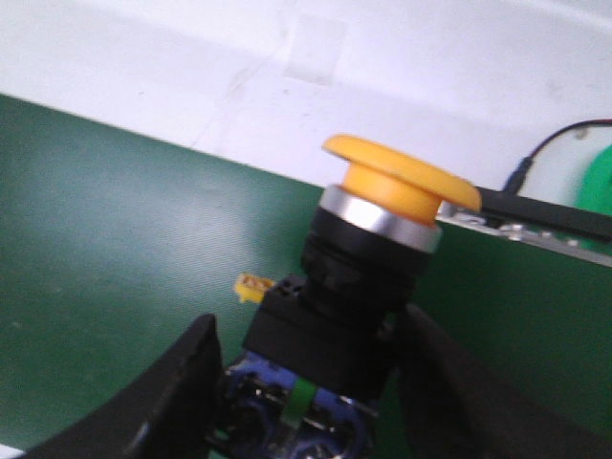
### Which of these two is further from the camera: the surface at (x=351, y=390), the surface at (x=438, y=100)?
The surface at (x=438, y=100) is the more distant one.

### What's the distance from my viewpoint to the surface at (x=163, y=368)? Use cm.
Depth: 8.7 cm.

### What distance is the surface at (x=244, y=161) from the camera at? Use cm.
Estimated at 28.7 cm.

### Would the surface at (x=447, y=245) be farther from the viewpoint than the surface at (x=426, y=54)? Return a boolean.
False

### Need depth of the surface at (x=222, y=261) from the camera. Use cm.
21.7 cm, roughly.

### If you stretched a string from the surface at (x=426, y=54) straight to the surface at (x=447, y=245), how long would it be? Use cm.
My estimate is 13.9 cm.

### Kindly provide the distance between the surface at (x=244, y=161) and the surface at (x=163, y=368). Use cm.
Approximately 21.0 cm.

